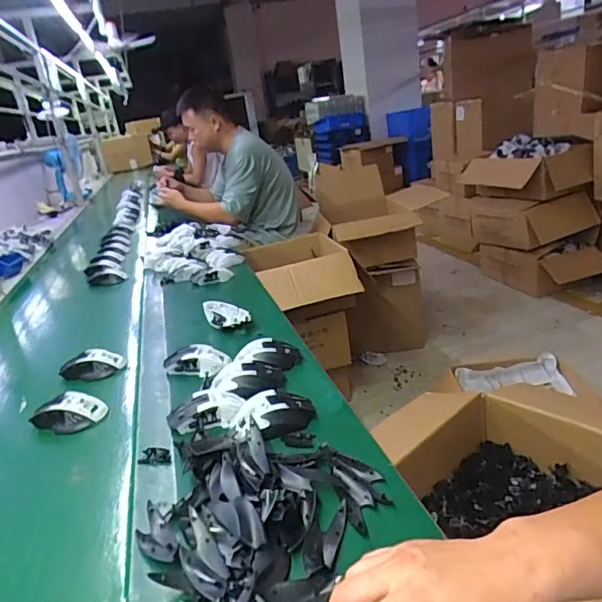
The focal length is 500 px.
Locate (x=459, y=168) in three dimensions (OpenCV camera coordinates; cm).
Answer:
(79.0, -65.7, 248.1)

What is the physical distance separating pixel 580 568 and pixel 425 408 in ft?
2.92

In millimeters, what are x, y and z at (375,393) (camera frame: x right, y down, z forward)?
(288, 358, 1933)

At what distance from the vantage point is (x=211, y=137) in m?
2.01

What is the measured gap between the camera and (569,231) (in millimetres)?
2193

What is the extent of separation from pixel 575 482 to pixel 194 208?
5.345ft

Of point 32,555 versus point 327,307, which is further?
point 327,307

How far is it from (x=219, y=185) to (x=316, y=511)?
200.5 centimetres

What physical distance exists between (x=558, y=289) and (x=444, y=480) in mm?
1498

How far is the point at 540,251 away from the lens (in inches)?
88.43

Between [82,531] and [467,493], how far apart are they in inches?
32.60

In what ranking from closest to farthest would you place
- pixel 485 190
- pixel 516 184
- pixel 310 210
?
pixel 516 184
pixel 485 190
pixel 310 210

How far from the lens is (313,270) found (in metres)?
1.62

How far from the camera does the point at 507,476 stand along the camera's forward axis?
1.11 meters

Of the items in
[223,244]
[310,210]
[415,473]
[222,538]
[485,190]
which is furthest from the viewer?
[310,210]

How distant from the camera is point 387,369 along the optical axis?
6.887ft

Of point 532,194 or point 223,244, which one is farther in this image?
point 532,194

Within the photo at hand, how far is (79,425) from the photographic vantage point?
73.4 centimetres

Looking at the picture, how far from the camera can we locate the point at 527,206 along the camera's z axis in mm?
2131

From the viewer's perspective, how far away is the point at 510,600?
34.2 centimetres

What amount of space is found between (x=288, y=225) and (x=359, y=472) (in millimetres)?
1657

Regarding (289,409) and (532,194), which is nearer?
(289,409)

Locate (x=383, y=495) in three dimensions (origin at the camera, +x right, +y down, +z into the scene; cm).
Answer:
(8.8, 20.9, 53.5)
